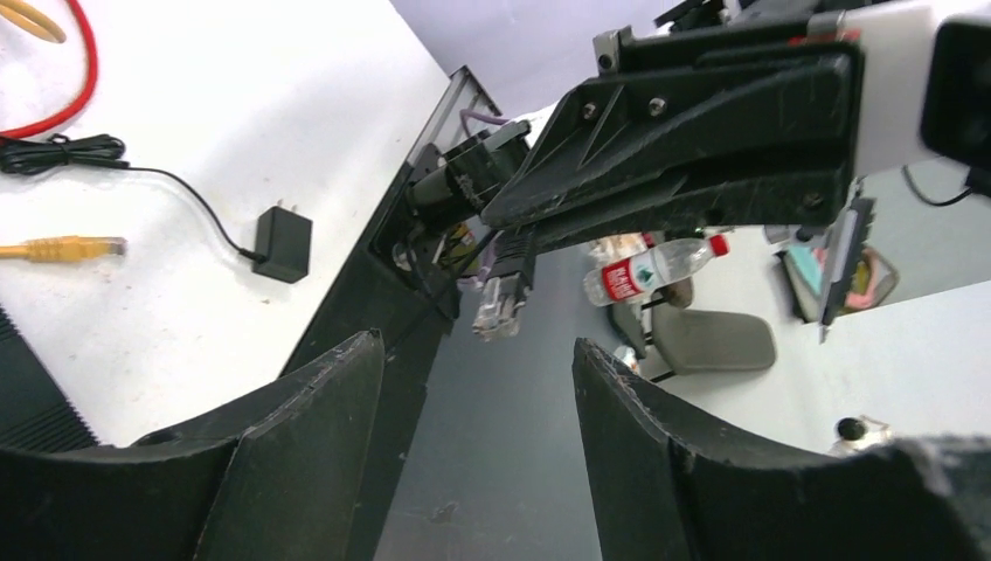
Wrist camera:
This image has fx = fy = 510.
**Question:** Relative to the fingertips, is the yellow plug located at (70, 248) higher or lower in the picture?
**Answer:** Higher.

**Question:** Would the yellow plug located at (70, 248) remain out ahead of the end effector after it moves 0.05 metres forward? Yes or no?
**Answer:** Yes.

